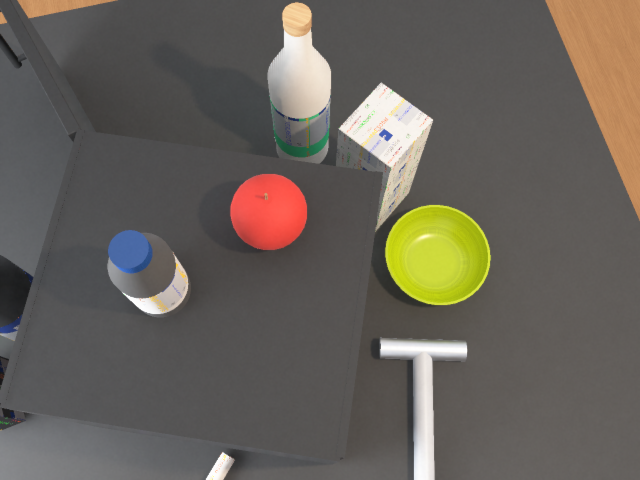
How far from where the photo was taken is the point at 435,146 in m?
0.996

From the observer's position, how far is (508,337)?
908 mm

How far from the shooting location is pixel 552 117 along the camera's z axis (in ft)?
3.321

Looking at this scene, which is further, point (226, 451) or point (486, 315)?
point (486, 315)

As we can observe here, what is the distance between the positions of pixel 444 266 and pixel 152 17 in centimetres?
58.7

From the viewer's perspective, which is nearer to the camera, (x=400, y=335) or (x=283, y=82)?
(x=283, y=82)

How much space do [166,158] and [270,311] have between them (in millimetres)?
183

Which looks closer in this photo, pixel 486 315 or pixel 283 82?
pixel 283 82

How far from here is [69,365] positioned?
0.601 metres

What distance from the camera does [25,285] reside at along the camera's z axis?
0.755 metres

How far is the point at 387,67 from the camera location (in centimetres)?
103.7

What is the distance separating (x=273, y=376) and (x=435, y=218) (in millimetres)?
421

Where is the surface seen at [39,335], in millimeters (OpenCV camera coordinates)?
(-248, 85, 609)

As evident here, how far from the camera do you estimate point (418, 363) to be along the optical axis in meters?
0.873

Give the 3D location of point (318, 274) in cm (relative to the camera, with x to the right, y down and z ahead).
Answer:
(-0.1, 3.2, 62.8)

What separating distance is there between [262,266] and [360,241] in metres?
0.094

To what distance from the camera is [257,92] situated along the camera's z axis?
102.2 centimetres
